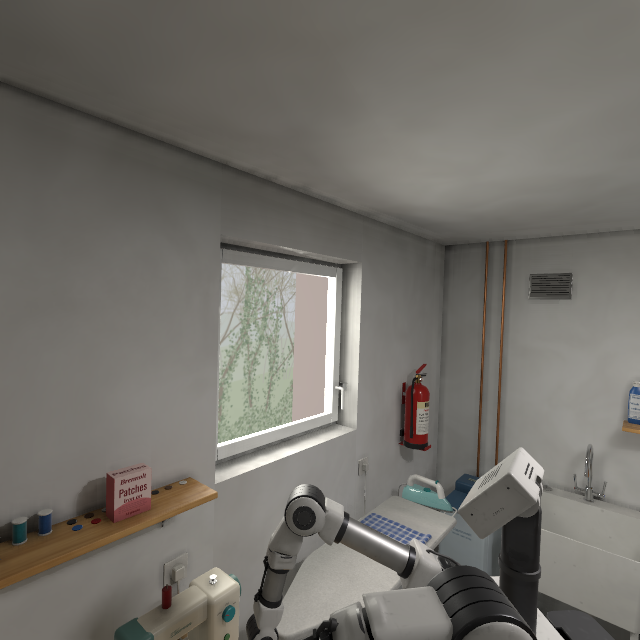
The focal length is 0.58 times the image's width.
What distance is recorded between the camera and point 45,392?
98.5cm

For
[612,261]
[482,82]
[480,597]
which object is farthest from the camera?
[612,261]

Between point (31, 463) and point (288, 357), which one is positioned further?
point (288, 357)

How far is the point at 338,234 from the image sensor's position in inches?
74.42

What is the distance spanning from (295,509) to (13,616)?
761 mm

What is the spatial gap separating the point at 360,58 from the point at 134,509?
1.24 metres

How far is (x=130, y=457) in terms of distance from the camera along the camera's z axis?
1.16 meters

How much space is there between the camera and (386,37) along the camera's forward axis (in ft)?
2.33

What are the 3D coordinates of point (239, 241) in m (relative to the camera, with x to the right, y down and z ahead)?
(-0.315, -0.308, 1.509)

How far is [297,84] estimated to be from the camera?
86.9 cm

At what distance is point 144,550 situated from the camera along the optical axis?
3.946ft

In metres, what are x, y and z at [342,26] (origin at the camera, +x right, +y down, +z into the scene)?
(0.040, -0.523, 0.687)

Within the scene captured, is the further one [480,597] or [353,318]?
[353,318]

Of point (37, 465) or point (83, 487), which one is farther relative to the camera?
point (83, 487)

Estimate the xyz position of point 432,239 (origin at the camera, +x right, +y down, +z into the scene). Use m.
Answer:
(0.780, -0.558, 2.670)

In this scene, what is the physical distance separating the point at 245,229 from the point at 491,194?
1037mm

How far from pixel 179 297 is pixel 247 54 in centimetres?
73.8

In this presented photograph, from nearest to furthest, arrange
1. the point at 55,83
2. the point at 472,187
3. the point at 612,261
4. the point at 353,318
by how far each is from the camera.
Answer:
the point at 55,83 < the point at 472,187 < the point at 353,318 < the point at 612,261

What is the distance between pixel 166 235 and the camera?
47.82 inches

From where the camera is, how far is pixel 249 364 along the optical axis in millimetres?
5867

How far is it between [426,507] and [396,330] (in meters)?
1.00

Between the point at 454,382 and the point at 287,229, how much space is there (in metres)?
1.87

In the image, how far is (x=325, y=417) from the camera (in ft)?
6.70
